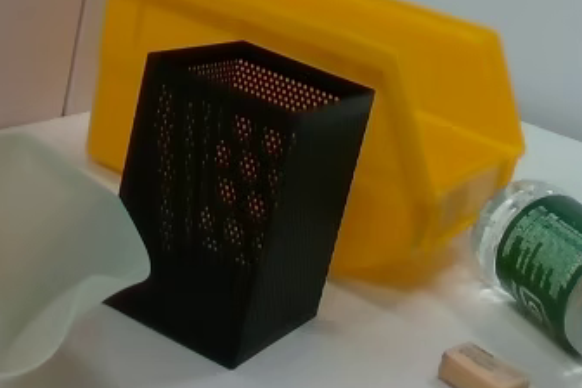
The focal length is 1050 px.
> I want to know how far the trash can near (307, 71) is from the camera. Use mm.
465 millimetres
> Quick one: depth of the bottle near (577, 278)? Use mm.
479 millimetres
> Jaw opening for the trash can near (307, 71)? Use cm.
9.6 centimetres
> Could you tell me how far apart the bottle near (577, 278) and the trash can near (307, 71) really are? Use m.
0.154 metres
